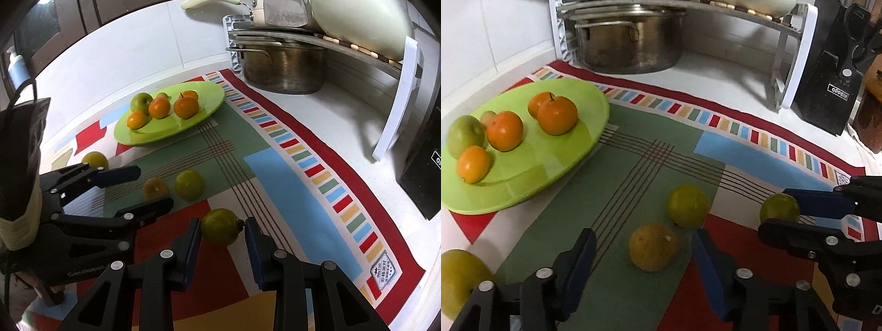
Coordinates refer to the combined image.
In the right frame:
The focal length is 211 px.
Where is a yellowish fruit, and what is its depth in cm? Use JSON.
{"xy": [652, 246], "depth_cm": 10.9}
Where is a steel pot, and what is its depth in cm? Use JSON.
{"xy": [627, 37], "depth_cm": 25.8}
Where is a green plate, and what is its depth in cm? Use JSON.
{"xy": [563, 164], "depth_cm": 15.5}
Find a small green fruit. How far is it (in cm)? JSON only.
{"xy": [778, 208], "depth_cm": 10.9}
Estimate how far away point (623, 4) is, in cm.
21.8
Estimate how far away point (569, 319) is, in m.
0.10
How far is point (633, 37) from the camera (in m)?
0.26
